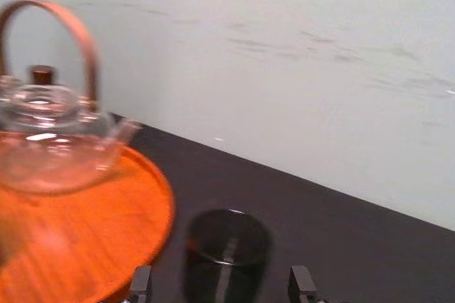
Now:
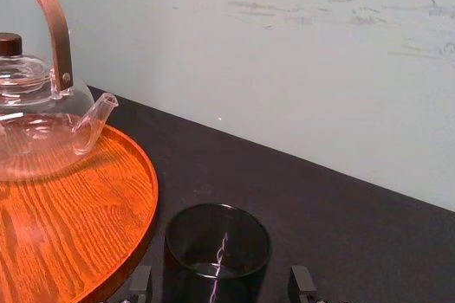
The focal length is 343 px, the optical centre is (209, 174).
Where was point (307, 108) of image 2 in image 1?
[296, 131]
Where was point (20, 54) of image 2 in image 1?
[53, 84]
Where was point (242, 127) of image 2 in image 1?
[238, 147]
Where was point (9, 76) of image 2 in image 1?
[42, 102]
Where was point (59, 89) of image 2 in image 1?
[86, 114]
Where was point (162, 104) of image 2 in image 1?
[165, 126]
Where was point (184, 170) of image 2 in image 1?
[189, 185]
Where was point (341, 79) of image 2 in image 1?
[326, 106]
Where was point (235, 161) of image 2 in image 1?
[233, 177]
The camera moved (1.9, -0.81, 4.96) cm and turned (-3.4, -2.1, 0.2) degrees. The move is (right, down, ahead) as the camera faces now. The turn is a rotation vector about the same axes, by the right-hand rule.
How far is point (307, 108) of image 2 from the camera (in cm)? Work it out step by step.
Same point in image 1: (296, 131)
Lens distortion: small
With the camera's turn undone = (296, 131) rotated by (3.4, 2.1, -0.2) degrees = (310, 109)
Shift in x = 310 - 307 = 3 px, too small to triangulate
Estimated depth: about 40.4 cm
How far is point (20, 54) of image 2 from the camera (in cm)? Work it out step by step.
Same point in image 1: (53, 84)
Lens distortion: small
With the camera's turn undone = (53, 84) rotated by (3.4, 2.1, -0.2) degrees = (65, 64)
Shift in x = 65 - 20 = 45 px
Pixels from centre = 65 - 209 = -144 px
Depth = (focal length * move right - pixels from centre * move ahead) / shift = (343 * 1.9 - (-144) * 4.96) / 45 = (651.7 - (-714.24)) / 45 = 1365.94 / 45 = 30.4 cm
